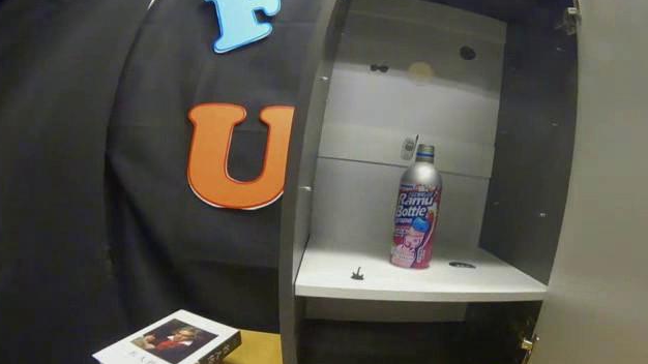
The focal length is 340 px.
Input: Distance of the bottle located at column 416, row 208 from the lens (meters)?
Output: 0.431 meters.
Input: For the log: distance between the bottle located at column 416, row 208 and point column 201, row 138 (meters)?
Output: 0.607 meters.
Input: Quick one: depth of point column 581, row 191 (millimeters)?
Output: 327 millimeters.
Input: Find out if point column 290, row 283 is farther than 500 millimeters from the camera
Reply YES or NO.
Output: NO.
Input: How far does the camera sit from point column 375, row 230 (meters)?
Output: 0.623 meters.
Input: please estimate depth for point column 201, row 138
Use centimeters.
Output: 80.8 centimeters.
